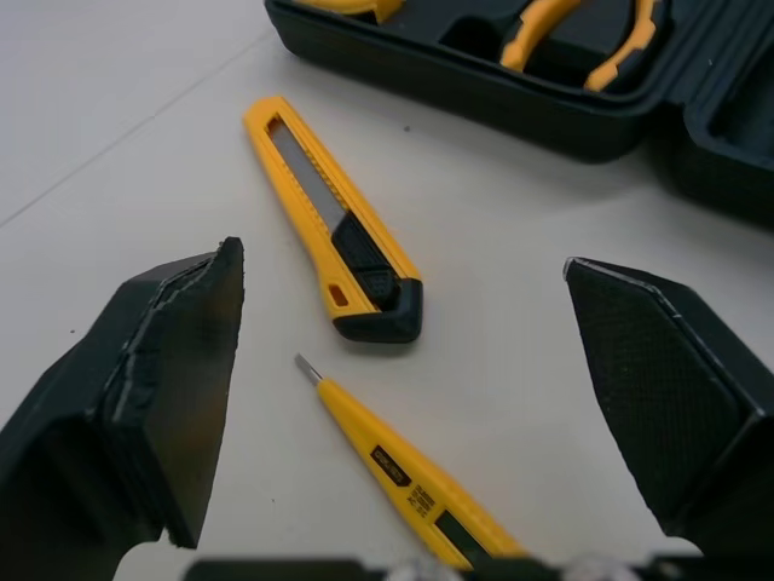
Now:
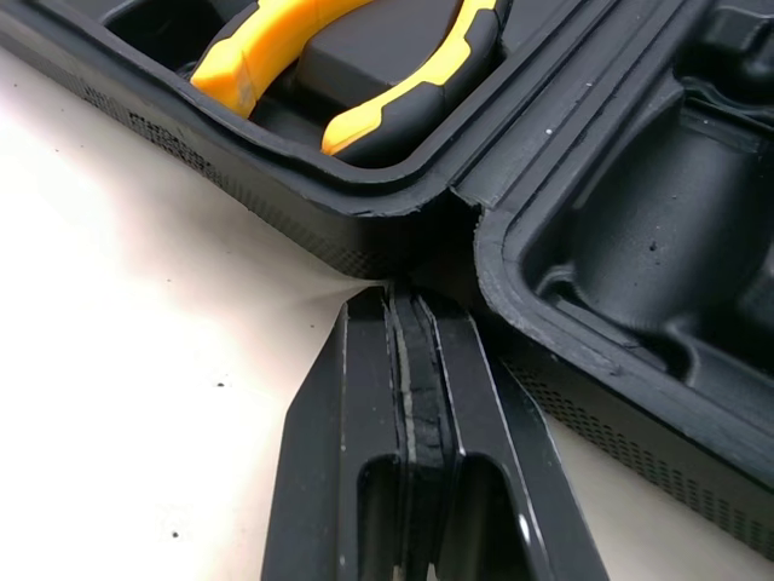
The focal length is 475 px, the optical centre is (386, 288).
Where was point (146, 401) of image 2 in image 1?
[512, 190]
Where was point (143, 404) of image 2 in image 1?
[510, 192]
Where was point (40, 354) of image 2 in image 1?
[454, 172]
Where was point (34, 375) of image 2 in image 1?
[453, 180]
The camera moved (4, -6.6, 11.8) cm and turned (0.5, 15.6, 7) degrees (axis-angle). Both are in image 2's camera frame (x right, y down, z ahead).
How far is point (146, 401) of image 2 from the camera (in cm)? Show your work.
Match in image 1: (512, 190)
Lens distortion: small
Without the rotation = (512, 190) rotated by (-0.5, -15.6, -7) degrees = (368, 191)
Disparity in x = 368 - 146 = 222 px
Pixels from centre = 368 - 386 = -18 px
Depth = (focal length × move right - pixels from centre × move ahead) / disparity = (475 × 4 - (-18) × 11.8) / 222 = (1900 - (-212.4)) / 222 = 2112.4 / 222 = 9.5 cm
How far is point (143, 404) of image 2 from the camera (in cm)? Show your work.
Match in image 1: (510, 192)
Lens distortion: small
Without the rotation = (510, 192) rotated by (-0.5, -15.6, -7) degrees = (366, 193)
Disparity in x = 366 - 143 = 223 px
Pixels from centre = 366 - 386 = -20 px
Depth = (focal length × move right - pixels from centre × move ahead) / disparity = (475 × 4 - (-20) × 11.8) / 223 = (1900 - (-236)) / 223 = 2136 / 223 = 9.6 cm
